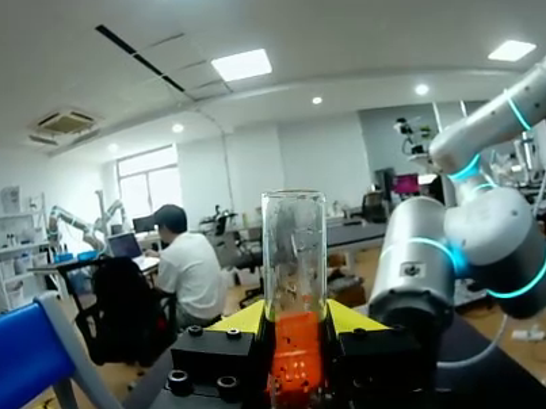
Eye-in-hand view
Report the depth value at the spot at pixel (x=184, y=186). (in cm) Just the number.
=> 523.1
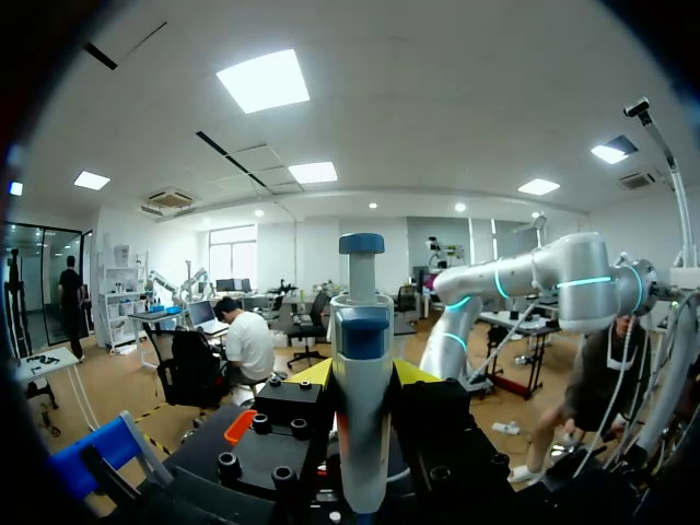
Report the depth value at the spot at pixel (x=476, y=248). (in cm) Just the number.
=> 542.8
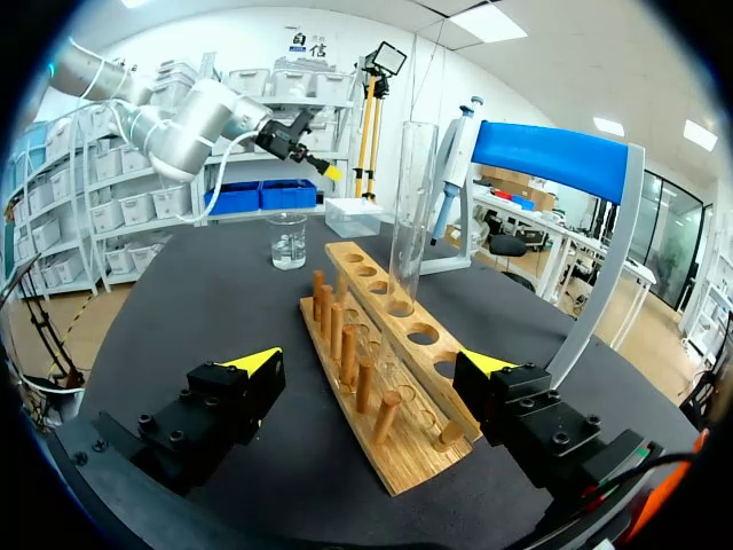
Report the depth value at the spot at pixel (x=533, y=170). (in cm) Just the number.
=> 21.6
